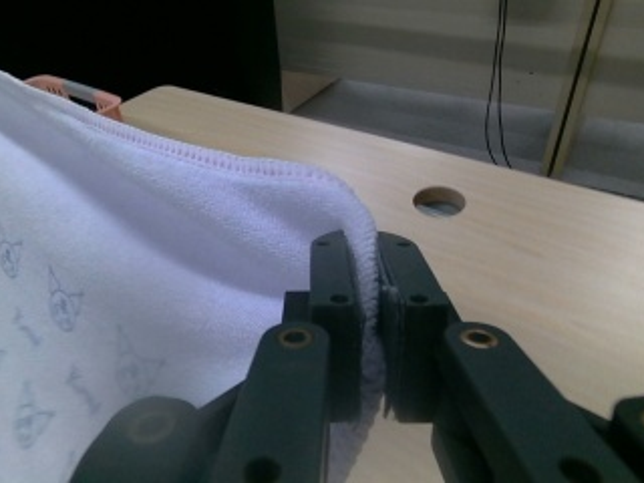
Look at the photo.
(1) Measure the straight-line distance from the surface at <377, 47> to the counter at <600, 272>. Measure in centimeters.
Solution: 141.2 cm
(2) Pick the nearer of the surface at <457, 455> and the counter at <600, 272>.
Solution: The surface at <457, 455> is nearer the lens.
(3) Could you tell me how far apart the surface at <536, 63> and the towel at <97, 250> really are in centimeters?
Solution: They're about 143.8 cm apart.
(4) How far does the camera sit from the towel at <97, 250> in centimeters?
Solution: The camera is 16.1 cm from the towel at <97, 250>.
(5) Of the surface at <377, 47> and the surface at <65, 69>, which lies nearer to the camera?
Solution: Should be the surface at <65, 69>.
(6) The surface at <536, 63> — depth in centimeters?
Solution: Roughly 128.8 cm from the viewpoint.
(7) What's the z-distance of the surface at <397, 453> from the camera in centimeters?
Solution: Approximately 25.1 cm.
